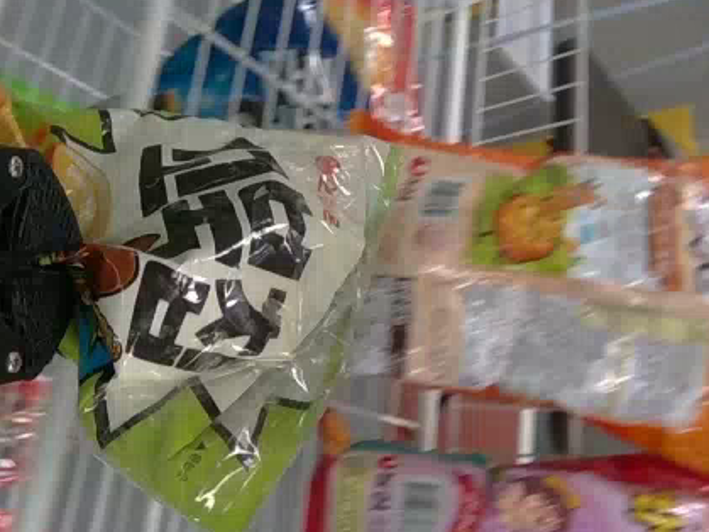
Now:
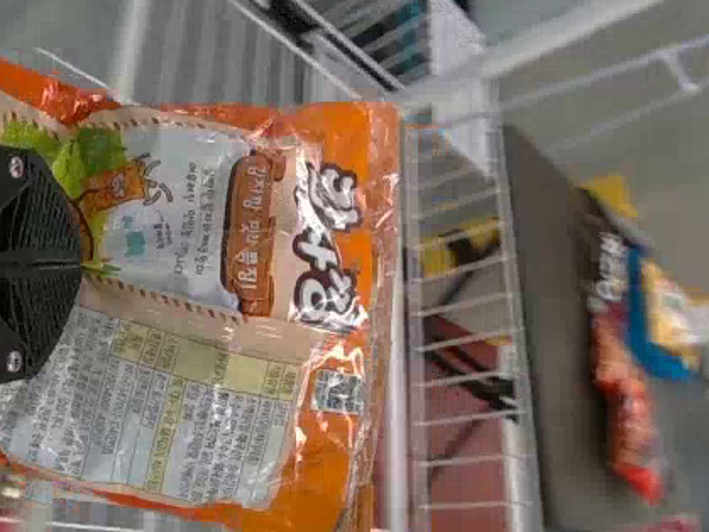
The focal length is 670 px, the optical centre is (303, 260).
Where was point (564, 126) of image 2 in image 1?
[634, 49]
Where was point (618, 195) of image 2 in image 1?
[682, 128]
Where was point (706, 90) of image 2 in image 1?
out of view
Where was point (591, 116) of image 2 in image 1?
[665, 41]
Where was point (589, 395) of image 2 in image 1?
hidden
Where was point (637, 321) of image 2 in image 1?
hidden
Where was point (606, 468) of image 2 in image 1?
hidden
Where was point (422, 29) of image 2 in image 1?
out of view
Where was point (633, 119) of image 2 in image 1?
out of view
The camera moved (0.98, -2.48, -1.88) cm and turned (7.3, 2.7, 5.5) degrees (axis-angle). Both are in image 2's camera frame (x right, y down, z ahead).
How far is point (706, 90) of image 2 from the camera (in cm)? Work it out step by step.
In image 1: out of view, so can't triangulate
Depth by eye ≈ 156.1 cm
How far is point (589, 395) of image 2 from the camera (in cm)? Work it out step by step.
In image 1: hidden, so can't triangulate
Depth by eye ≈ 123.3 cm
